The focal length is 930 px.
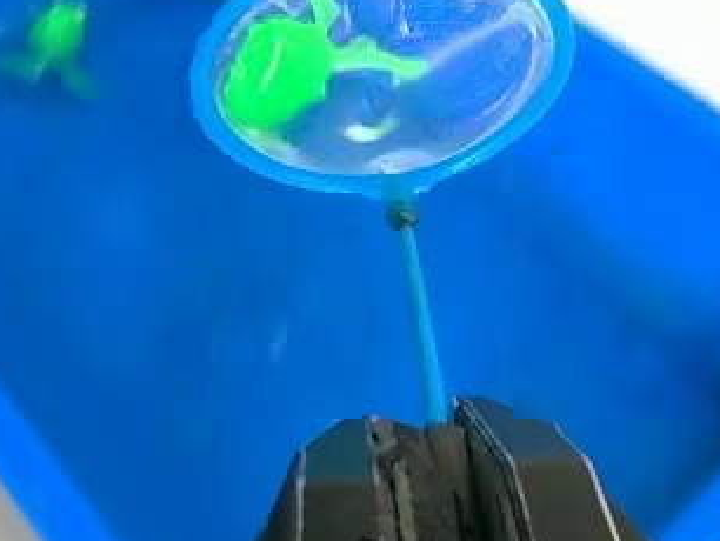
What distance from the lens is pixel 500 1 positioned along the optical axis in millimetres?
194

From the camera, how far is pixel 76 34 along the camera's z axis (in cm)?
33.1

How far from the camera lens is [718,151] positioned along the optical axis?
24.2cm

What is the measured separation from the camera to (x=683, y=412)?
0.248 metres

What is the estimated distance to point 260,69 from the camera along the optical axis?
0.629 feet

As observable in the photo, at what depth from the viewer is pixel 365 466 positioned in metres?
0.073

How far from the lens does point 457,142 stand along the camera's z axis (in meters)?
0.190

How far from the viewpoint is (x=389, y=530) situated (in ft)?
0.218
